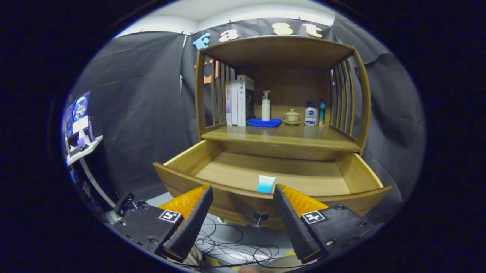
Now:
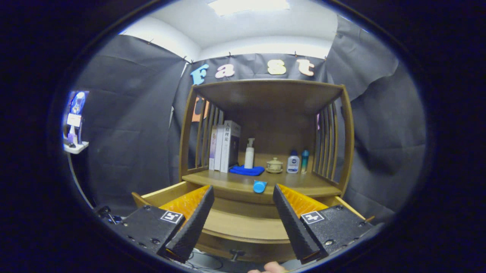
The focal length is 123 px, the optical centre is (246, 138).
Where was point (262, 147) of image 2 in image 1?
[278, 100]
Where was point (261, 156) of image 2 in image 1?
[278, 107]
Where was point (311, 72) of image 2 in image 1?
[319, 35]
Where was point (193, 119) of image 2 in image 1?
[205, 81]
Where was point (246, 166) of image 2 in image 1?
[263, 118]
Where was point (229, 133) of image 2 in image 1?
[243, 86]
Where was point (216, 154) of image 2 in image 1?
[233, 108]
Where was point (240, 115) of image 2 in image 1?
[252, 71]
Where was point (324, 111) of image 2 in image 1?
[338, 67]
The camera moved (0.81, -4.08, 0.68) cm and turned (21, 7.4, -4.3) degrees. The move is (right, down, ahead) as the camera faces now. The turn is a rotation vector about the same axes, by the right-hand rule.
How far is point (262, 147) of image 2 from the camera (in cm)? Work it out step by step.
In image 1: (278, 100)
Lens distortion: too large to triangulate
Depth ≈ 65.5 cm
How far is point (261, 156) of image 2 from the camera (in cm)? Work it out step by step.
In image 1: (278, 107)
Lens distortion: too large to triangulate
Depth ≈ 65.2 cm
